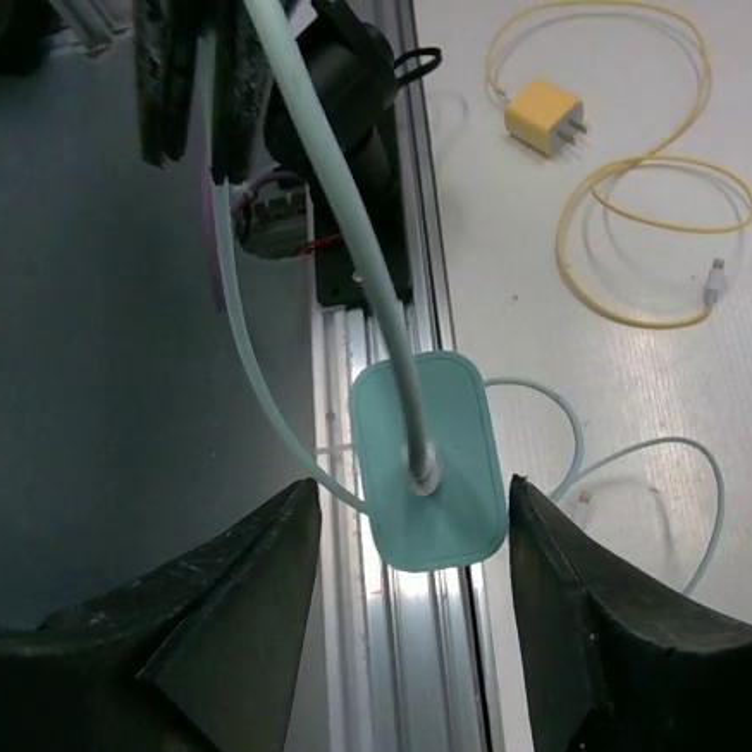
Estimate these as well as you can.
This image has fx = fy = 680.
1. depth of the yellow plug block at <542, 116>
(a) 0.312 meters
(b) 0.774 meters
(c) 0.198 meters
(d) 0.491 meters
d
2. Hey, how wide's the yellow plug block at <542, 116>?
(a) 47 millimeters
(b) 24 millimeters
a
